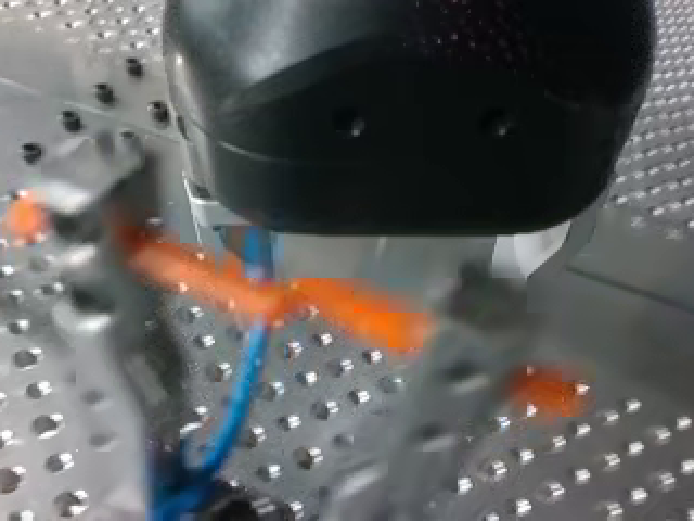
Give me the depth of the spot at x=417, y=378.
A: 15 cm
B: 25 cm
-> B
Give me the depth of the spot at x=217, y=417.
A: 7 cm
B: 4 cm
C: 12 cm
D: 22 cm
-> D
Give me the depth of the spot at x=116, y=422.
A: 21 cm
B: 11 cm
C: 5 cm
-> A
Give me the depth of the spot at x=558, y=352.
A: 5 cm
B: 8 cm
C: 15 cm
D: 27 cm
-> D
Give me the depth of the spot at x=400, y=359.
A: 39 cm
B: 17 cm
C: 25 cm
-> C
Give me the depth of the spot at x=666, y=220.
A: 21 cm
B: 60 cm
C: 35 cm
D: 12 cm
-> C
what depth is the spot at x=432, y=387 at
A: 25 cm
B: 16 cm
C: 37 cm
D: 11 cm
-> A
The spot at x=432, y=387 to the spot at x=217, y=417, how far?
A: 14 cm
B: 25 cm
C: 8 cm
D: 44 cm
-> C
